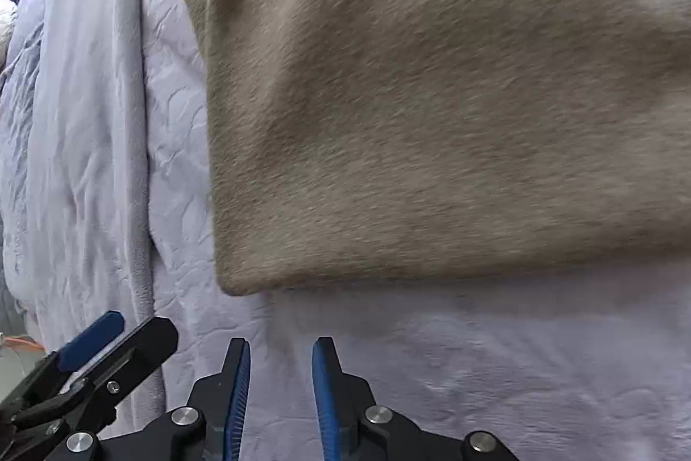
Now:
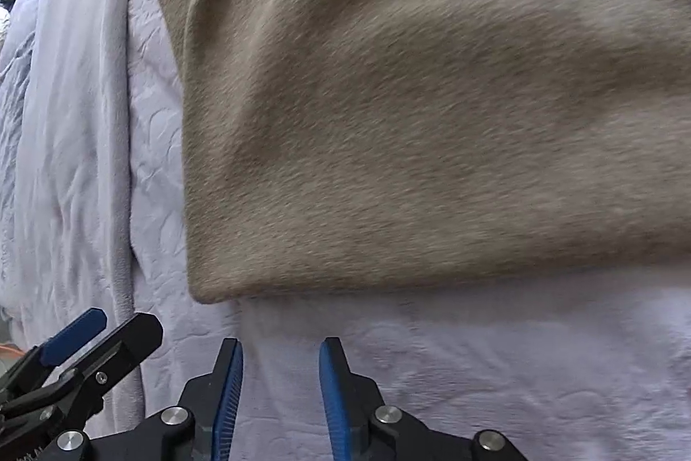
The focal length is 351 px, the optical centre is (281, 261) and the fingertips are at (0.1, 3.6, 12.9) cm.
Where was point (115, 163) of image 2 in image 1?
[131, 147]
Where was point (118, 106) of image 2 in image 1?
[133, 87]
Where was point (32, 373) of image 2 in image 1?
[48, 379]
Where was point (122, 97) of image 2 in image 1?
[138, 78]
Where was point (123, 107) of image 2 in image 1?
[139, 88]
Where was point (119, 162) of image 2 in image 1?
[136, 145]
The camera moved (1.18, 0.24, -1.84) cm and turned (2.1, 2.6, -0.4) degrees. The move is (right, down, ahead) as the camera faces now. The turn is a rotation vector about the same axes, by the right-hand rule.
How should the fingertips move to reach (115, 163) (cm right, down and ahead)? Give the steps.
Match in image 1: (131, 147)
Lens distortion: too large to triangulate
Depth ≈ 27.2 cm
Right of the camera ≈ -14.4 cm
Down from the camera ≈ -8.5 cm
From the fingertips = (right, down, depth) − fingertips = (-14.4, -8.5, 27.2) − (0.1, 3.6, 12.9) = (-14.5, -12.1, 14.3) cm
Between the fingers? no
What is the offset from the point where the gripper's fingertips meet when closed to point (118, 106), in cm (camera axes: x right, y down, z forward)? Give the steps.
Match in image 1: (133, 87)
Lens distortion: too large to triangulate
Depth ≈ 26.6 cm
Right of the camera ≈ -14.5 cm
Down from the camera ≈ -13.8 cm
From the fingertips = (right, down, depth) − fingertips = (-14.5, -13.8, 26.6) − (0.1, 3.6, 12.9) = (-14.6, -17.4, 13.7) cm
Between the fingers? no
